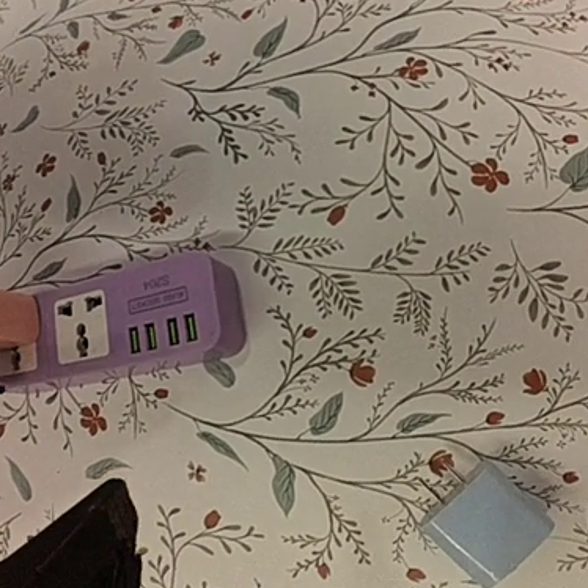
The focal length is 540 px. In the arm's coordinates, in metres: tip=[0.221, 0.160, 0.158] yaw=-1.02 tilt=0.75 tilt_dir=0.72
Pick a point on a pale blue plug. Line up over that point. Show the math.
Pale blue plug: pixel (489, 524)
Spot straight below the gripper: (415, 446)
Error right in the image ≈ 0.032 m
Error up in the image ≈ -0.034 m
Image right, in the arm's axes = (cos(yaw), sin(yaw)) = (cos(-1.02), sin(-1.02)) = (0.523, -0.852)
Image up, in the arm's axes = (-sin(yaw), cos(yaw)) = (0.852, 0.523)
Move = error right × image right + error up × image up = 0.032 × (0.523, -0.852) + (-0.034) × (0.852, 0.523) = (-0.012, -0.045) m
New position = tip + move = (0.221, 0.160) + (-0.012, -0.045) = (0.209, 0.115) m
Distance to move = √((-0.012)² + (-0.045)²) = 0.047 m
Lined up before moving (within 0.02 m)? 0.047 ≥ 0.02, so no
